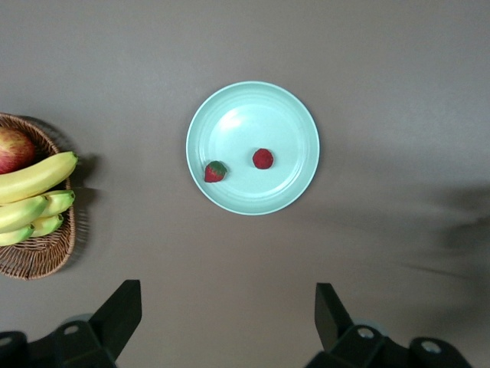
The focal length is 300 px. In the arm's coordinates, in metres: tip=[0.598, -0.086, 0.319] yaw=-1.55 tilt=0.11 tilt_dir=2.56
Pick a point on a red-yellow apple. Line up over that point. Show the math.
Red-yellow apple: pixel (17, 149)
Where the gripper would land: (253, 191)
Offset right in the picture ≈ -0.343 m
Offset up in the picture ≈ 0.074 m
Picture right, in the arm's axes = (cos(yaw), sin(yaw)) = (cos(-1.55), sin(-1.55)) = (0.021, -1.000)
Picture up, in the arm's axes = (-sin(yaw), cos(yaw)) = (1.000, 0.021)
Move = offset right × picture right + offset up × picture up = -0.343 × (0.021, -1.000) + 0.074 × (1.000, 0.021) = (0.067, 0.345) m
New position = tip + move = (0.598, -0.086) + (0.067, 0.345) = (0.665, 0.259) m
Length of the move = √(0.067² + 0.345²) = 0.351 m
Lined up before the move (within 0.02 m)? 0.351 ≥ 0.02, so no
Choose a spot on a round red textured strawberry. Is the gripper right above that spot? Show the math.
Round red textured strawberry: pixel (262, 157)
Where the gripper would land: (253, 191)
Offset right in the picture ≈ 0.016 m
Offset up in the picture ≈ 0.055 m
Picture right, in the arm's axes = (cos(yaw), sin(yaw)) = (cos(-1.55), sin(-1.55)) = (0.021, -1.000)
Picture up, in the arm's axes = (-sin(yaw), cos(yaw)) = (1.000, 0.021)
Move = offset right × picture right + offset up × picture up = 0.016 × (0.021, -1.000) + 0.055 × (1.000, 0.021) = (0.055, -0.015) m
New position = tip + move = (0.598, -0.086) + (0.055, -0.015) = (0.653, -0.101) m
Length of the move = √(0.055² + (-0.015)²) = 0.057 m
Lined up (within 0.02 m)? 0.057 ≥ 0.02, so no
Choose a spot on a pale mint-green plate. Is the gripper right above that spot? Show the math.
Pale mint-green plate: pixel (247, 116)
Where the gripper would land: (253, 191)
Offset right in the picture ≈ -0.007 m
Offset up in the picture ≈ 0.115 m
Picture right, in the arm's axes = (cos(yaw), sin(yaw)) = (cos(-1.55), sin(-1.55)) = (0.021, -1.000)
Picture up, in the arm's axes = (-sin(yaw), cos(yaw)) = (1.000, 0.021)
Move = offset right × picture right + offset up × picture up = -0.007 × (0.021, -1.000) + 0.115 × (1.000, 0.021) = (0.115, 0.009) m
New position = tip + move = (0.598, -0.086) + (0.115, 0.009) = (0.713, -0.077) m
Length of the move = √(0.115² + 0.009²) = 0.115 m
Lined up (within 0.02 m)? 0.115 ≥ 0.02, so no
